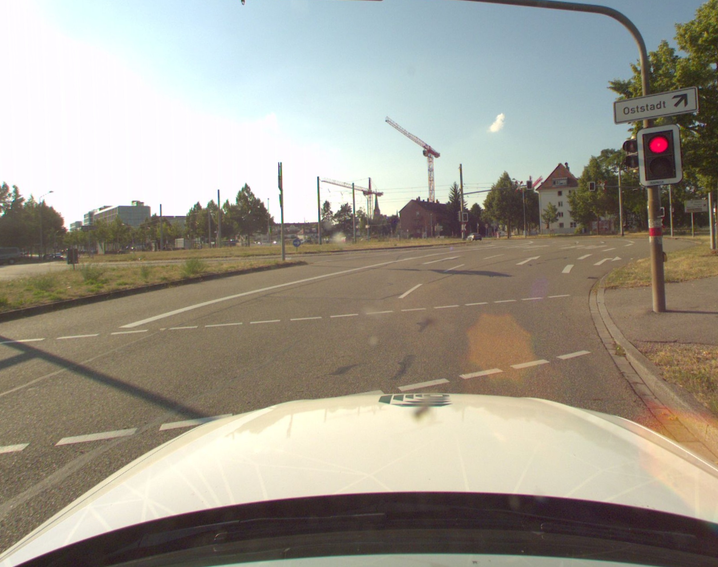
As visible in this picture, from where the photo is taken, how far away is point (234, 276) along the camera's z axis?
17.1 metres

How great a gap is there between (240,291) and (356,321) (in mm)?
5778

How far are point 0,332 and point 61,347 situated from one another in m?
2.40

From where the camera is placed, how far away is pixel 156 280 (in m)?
14.3

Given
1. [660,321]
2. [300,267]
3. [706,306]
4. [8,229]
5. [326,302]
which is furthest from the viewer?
[8,229]

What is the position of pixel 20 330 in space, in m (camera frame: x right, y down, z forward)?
(-5.76, 0.73, 8.34)

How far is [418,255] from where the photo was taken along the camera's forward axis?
2613 centimetres

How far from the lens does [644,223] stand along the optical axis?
6128cm

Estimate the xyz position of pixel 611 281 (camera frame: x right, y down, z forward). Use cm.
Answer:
(648, -3, 1042)

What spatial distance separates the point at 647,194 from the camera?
58.0m

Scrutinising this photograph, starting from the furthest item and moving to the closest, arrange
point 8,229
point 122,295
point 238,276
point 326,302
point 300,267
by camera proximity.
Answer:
1. point 8,229
2. point 300,267
3. point 238,276
4. point 122,295
5. point 326,302

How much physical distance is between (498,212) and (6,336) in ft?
243

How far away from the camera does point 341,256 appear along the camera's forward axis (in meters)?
28.0

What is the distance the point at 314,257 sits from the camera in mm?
27981

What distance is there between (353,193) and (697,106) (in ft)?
185

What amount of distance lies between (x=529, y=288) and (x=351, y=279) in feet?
19.8

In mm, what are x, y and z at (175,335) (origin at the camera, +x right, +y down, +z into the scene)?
(-2754, 734, 7126)

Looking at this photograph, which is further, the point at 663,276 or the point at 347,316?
the point at 663,276

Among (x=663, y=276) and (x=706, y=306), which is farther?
(x=663, y=276)

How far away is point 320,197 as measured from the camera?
53854 mm

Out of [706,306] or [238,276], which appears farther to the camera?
[238,276]

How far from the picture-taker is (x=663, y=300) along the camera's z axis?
24.4 feet

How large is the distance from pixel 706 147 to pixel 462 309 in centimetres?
1320
